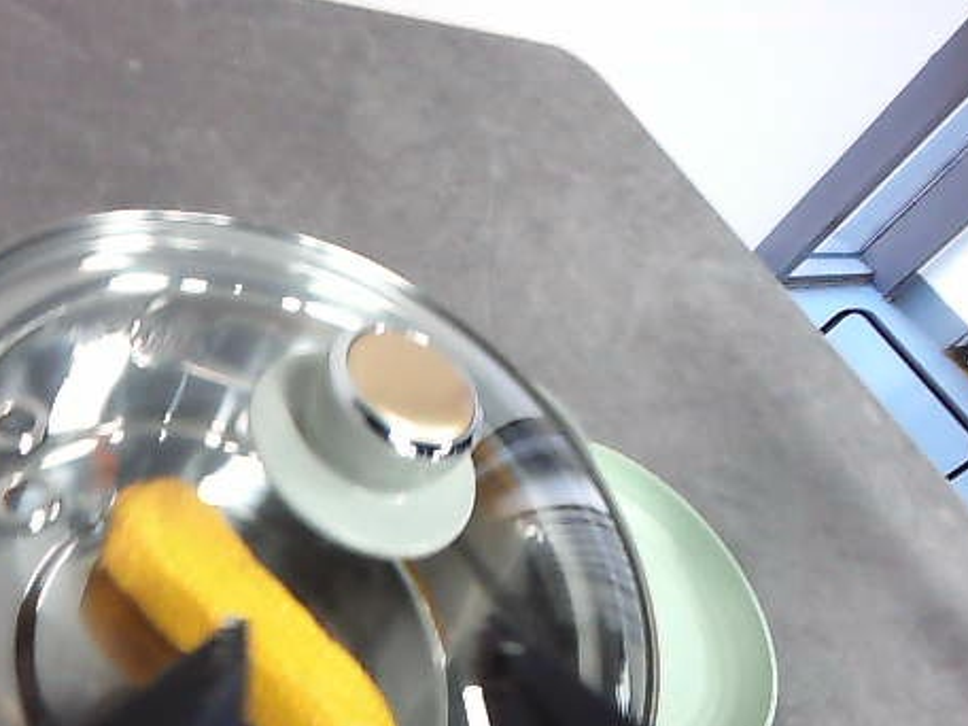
[request] What's the distance between the gripper's fingertips and the lid in inches? Reply in plain English.
[reply] 4.9 inches, roughly.
[request] Looking at the image, does the corn seen at (173, 555) sit to the right of the end effector? (yes/no)
[reply] No
[request] how far forward must the claw go to be level with the corn seen at (173, 555)
In inches, please. Reply in plain English.
[reply] Estimated 6.9 inches.
